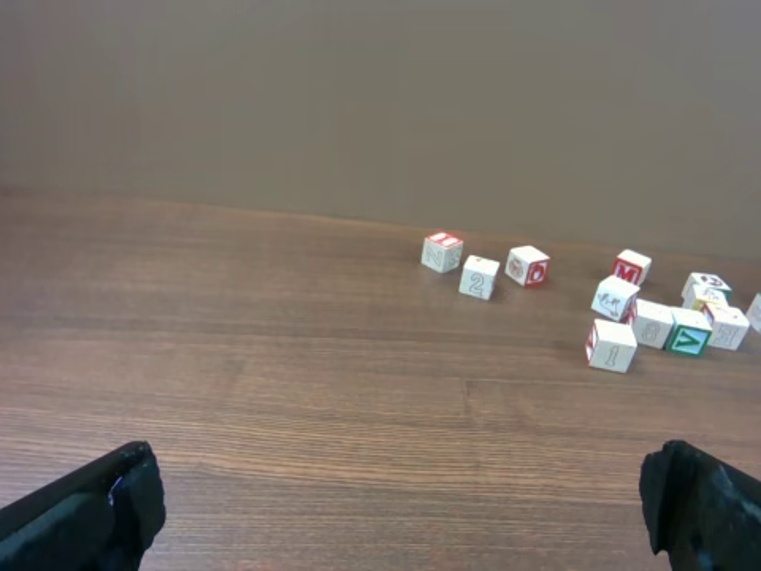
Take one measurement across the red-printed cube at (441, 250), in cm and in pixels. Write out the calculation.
True size ≈ 4.1 cm
Opposite edges: (436, 272), (446, 233)
Size in the image = sqrt((446 - 436)^2 + (272 - 233)^2) = 40 px
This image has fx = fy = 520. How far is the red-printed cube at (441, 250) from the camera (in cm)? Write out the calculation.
Depth = focal length * true size / size in the image = 520 * 4.1 / 40 = 53.3 cm
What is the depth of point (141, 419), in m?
0.32
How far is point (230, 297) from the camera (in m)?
0.45
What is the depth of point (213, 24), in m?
0.52
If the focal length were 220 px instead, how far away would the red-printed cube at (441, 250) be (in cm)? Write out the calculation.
Depth = focal length * true size / size in the image = 220 * 4.1 / 40 = 22.5 cm
